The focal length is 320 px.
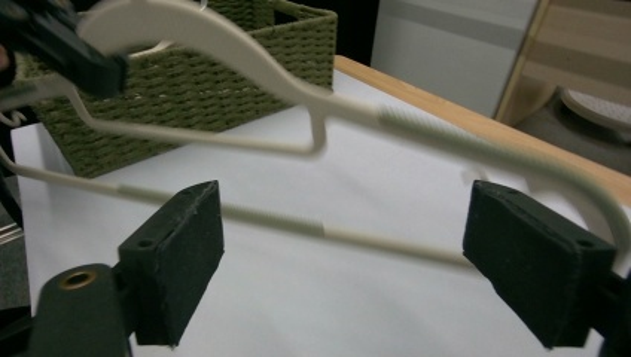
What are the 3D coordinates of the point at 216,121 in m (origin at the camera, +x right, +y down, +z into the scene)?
(-0.131, -0.076, 0.432)

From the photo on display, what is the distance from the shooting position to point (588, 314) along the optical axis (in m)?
0.065

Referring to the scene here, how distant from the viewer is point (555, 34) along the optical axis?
46.01 inches

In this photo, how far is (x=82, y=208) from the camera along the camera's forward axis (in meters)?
0.335

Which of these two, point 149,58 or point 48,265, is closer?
point 48,265

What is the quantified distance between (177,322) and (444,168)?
36.1 cm

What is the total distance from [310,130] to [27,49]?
1.040ft

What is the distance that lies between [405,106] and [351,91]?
0.308 ft

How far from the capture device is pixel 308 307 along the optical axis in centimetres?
25.0

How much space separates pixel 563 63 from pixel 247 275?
1427 mm

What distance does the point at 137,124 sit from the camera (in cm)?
37.3

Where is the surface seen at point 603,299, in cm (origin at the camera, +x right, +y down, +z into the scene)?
(5.6, 2.4, 6.2)

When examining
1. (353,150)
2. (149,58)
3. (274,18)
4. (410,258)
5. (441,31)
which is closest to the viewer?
(410,258)

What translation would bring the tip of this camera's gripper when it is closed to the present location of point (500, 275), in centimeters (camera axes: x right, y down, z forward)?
(3.9, 1.8, -3.0)

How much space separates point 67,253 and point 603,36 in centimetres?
151.8

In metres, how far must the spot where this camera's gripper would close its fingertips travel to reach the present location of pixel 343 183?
0.250

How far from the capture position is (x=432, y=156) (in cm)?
39.7

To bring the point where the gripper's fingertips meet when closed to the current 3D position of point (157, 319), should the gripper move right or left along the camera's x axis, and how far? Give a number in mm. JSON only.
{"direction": "left", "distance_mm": 41}

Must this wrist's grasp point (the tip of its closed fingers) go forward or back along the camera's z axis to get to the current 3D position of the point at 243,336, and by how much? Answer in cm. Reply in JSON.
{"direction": "forward", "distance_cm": 12.1}

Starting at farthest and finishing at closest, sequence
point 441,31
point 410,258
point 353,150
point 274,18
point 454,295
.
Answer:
point 441,31 > point 274,18 > point 353,150 > point 410,258 > point 454,295

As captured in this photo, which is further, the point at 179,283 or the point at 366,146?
the point at 366,146

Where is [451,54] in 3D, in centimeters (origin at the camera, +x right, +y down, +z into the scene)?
(62.1, -56.4, 146.2)

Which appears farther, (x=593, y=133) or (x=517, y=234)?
(x=593, y=133)

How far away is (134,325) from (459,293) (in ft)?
0.830

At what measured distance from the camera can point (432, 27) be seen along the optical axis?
57.98 inches

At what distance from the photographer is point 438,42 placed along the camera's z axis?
4.875 ft

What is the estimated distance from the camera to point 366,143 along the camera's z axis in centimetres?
42.1
